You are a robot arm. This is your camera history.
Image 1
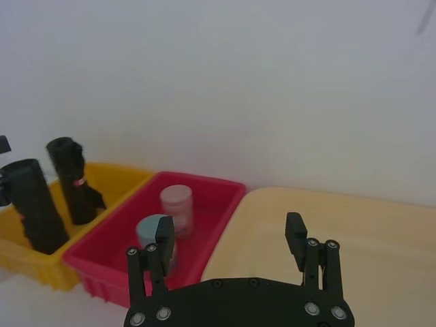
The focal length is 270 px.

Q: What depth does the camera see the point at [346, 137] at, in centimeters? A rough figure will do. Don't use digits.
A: thirty-nine centimetres
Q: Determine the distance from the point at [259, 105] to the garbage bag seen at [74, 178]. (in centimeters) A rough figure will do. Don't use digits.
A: thirty-three centimetres
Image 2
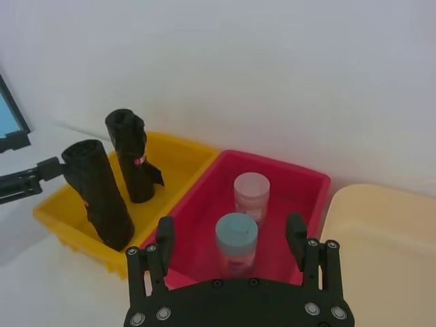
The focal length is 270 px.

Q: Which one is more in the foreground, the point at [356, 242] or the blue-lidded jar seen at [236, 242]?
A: the blue-lidded jar seen at [236, 242]
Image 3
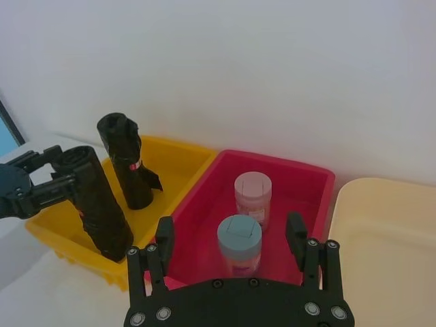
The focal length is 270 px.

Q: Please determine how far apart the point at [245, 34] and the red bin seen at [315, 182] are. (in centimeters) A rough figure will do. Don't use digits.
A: twenty-three centimetres
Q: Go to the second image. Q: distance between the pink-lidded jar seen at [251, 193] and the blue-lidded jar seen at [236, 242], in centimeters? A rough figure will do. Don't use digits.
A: eight centimetres
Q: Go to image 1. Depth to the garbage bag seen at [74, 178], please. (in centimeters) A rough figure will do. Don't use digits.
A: forty-six centimetres
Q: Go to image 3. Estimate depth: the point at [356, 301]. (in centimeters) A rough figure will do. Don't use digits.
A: thirty-one centimetres
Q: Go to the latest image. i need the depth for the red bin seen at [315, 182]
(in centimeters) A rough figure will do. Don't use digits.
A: forty centimetres
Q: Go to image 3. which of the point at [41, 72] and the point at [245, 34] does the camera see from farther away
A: the point at [41, 72]
